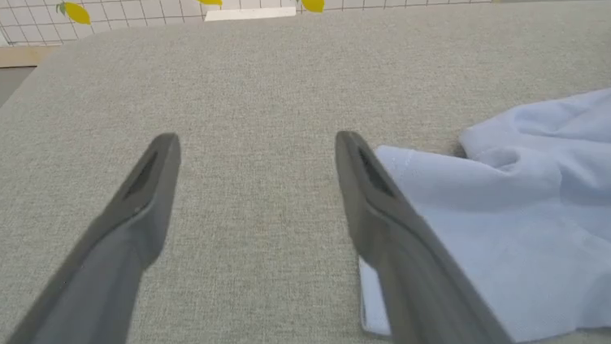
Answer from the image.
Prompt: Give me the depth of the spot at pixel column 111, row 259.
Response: 69 mm.

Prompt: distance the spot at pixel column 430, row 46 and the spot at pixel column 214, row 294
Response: 288 mm.

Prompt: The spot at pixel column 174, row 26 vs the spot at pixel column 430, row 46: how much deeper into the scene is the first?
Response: 69 mm.

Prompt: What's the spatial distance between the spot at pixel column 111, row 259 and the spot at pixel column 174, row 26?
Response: 434 mm.

